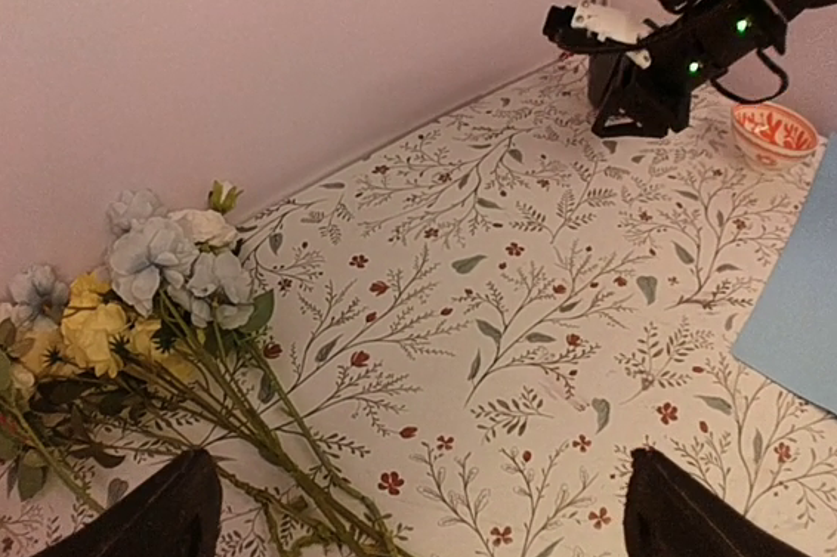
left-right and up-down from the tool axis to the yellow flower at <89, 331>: 263 mm left; 132 mm down
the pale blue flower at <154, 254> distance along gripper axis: 236 mm
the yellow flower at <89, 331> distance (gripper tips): 360 mm
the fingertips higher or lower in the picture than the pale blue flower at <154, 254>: lower
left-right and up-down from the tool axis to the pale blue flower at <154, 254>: 197 mm left; 76 mm down
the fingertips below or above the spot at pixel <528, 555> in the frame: above
